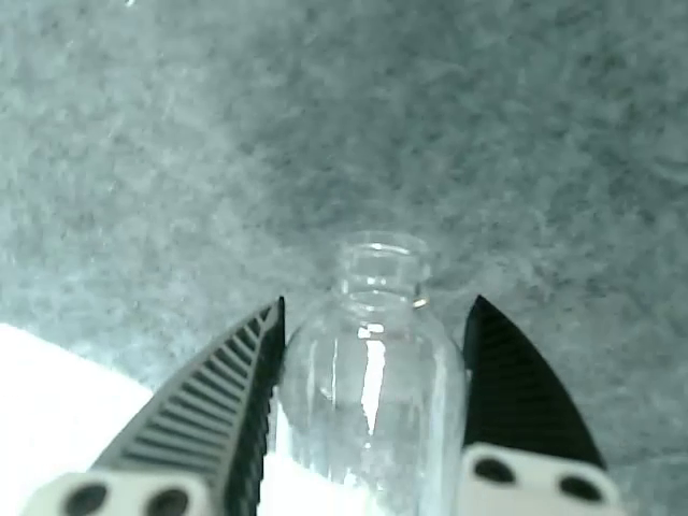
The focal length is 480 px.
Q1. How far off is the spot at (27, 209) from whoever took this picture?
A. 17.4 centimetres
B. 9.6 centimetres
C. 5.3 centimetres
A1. A. 17.4 centimetres

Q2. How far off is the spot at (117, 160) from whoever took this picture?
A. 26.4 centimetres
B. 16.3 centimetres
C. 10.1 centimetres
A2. B. 16.3 centimetres

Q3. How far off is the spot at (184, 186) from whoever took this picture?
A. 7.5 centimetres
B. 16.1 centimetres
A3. B. 16.1 centimetres

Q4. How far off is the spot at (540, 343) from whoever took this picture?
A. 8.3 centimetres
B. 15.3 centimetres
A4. B. 15.3 centimetres

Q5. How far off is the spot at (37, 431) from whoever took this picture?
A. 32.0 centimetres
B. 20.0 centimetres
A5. B. 20.0 centimetres

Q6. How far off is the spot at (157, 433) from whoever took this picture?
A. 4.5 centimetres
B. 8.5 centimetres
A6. B. 8.5 centimetres

